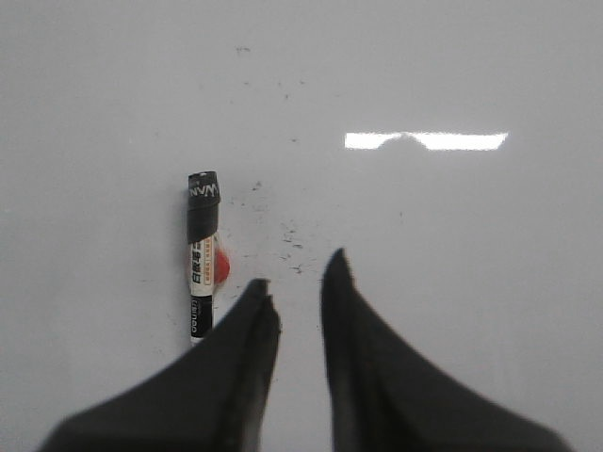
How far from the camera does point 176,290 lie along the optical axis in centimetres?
33.3

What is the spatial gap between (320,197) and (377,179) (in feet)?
0.135

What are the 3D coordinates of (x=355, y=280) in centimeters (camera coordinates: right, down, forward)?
(3.8, 5.3, 32.8)

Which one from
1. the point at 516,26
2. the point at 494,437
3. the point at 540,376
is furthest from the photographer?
the point at 540,376

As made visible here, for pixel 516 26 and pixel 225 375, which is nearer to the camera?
pixel 225 375

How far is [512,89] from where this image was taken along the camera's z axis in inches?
12.24

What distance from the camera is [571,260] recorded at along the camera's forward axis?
0.321 metres

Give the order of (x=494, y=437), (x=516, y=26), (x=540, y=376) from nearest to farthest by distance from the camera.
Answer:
(x=494, y=437) < (x=516, y=26) < (x=540, y=376)

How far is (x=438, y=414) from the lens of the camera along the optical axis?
0.211ft

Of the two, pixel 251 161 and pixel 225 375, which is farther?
pixel 251 161

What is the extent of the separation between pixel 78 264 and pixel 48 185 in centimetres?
5.9

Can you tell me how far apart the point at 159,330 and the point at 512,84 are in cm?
29.9

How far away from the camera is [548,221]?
1.046 ft

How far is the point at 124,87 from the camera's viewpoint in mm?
318

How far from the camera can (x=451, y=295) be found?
0.327m

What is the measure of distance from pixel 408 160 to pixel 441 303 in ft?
0.341

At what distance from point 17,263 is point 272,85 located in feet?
0.727

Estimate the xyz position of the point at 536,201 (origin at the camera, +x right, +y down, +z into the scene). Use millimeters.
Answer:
(160, -3, 318)

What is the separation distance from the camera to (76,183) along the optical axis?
12.82 inches

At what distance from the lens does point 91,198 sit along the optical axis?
1.072 feet

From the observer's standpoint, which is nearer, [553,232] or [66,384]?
[553,232]

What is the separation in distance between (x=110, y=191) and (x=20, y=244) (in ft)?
0.249

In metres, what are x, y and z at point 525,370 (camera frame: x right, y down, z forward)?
(0.158, 0.117, 0.330)
